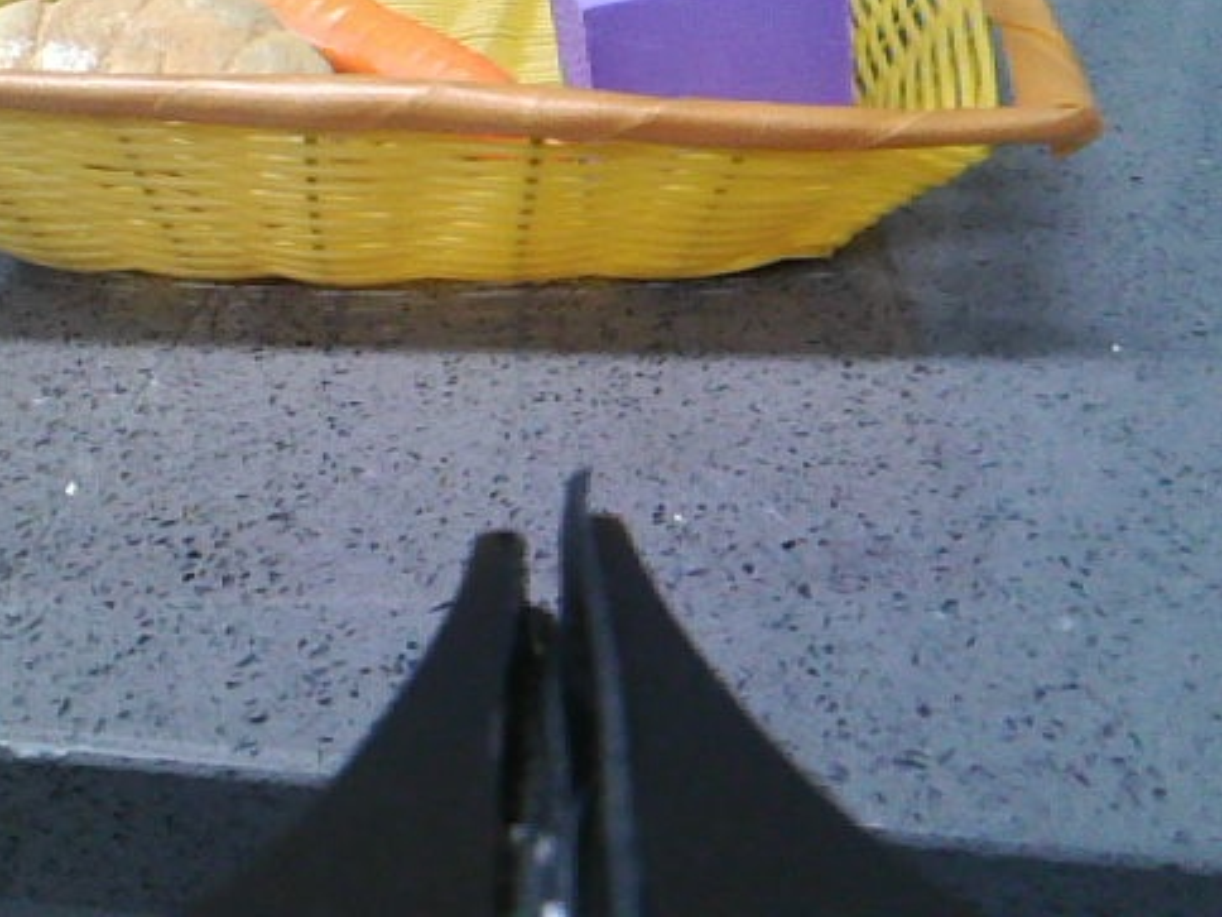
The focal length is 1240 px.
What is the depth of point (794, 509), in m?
0.23
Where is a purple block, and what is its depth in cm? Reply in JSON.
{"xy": [703, 6], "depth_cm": 27.5}
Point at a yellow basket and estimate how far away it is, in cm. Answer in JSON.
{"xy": [390, 188], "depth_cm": 26.3}
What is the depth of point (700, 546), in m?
0.23
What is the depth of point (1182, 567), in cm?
22.0
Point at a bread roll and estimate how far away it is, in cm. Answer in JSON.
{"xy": [137, 31], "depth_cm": 30.3}
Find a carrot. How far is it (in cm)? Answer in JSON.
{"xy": [364, 18], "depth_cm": 35.7}
